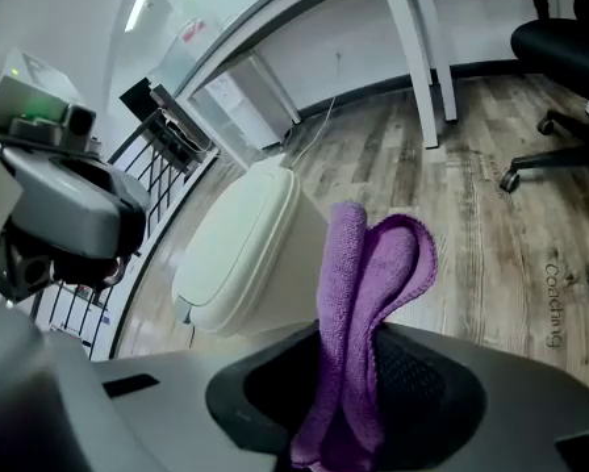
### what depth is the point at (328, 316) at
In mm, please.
92 millimetres

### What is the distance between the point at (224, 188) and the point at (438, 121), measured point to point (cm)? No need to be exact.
167 centimetres

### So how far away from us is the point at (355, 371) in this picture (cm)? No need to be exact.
8 centimetres

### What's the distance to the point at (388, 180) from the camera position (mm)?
682 millimetres

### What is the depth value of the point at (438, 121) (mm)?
678 millimetres

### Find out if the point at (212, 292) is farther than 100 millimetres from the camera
yes

